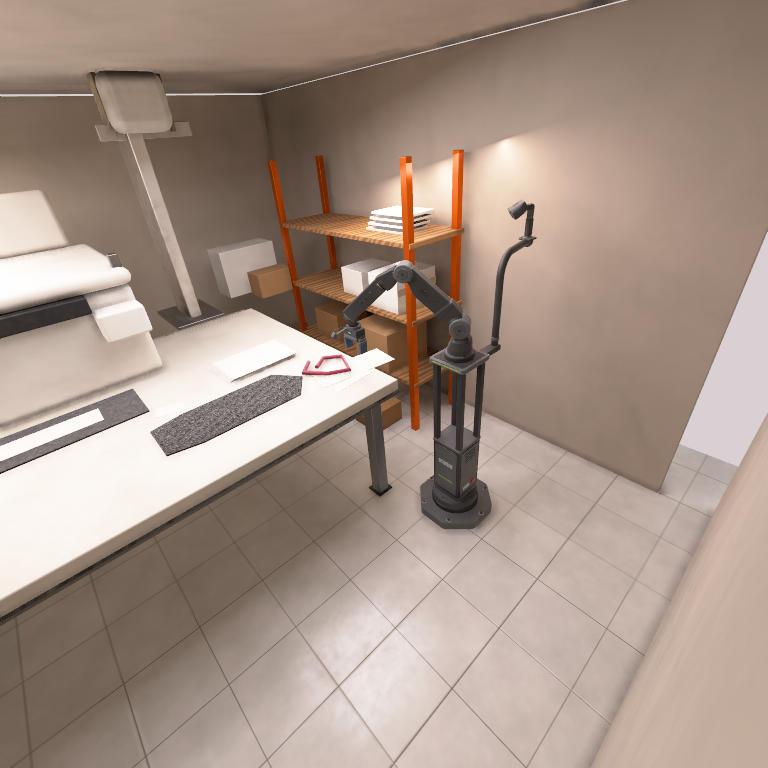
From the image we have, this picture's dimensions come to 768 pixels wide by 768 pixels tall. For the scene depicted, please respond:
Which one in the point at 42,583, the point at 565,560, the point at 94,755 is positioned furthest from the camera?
the point at 565,560

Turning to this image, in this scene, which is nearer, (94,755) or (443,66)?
(94,755)

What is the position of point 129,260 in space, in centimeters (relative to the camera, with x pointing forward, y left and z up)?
(309.4, 197.2, 95.7)

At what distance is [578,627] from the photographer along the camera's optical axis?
1617mm

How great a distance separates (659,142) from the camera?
1.564 metres

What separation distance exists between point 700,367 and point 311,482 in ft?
6.759

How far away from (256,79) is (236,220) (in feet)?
3.725

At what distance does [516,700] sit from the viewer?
1427 mm

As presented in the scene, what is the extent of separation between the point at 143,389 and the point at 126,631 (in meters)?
1.090

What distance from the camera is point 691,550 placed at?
1.864m

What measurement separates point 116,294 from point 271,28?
1328 mm

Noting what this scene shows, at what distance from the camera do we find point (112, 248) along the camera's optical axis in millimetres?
2995

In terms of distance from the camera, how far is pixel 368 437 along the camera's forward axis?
6.928 ft

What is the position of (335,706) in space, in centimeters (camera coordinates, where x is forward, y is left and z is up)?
(145.0, 17.6, -117.1)

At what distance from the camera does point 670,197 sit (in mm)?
1607

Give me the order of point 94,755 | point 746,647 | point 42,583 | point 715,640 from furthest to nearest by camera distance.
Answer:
point 94,755, point 42,583, point 715,640, point 746,647

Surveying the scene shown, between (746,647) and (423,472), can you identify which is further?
(423,472)

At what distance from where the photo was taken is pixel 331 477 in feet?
7.985

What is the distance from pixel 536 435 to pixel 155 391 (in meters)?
2.248

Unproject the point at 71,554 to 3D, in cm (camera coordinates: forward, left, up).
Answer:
(120.4, 94.2, -51.4)

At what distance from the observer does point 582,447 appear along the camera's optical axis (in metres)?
2.391

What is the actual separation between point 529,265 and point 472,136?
2.433 feet
